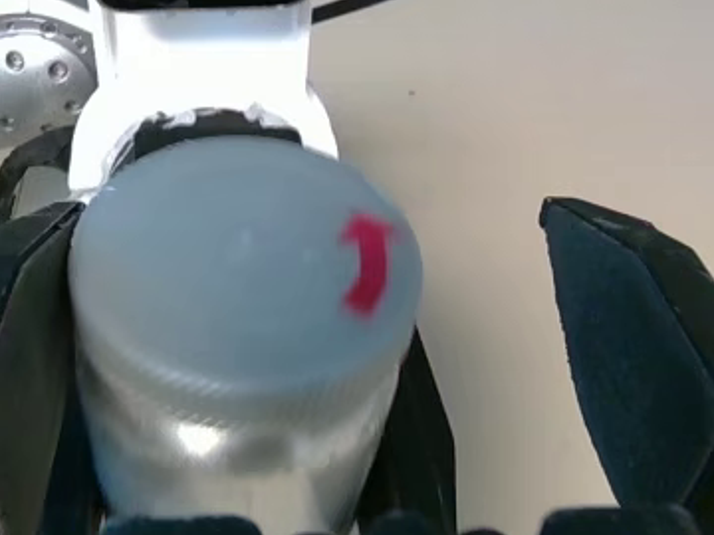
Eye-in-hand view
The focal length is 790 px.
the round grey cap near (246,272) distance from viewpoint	4 in
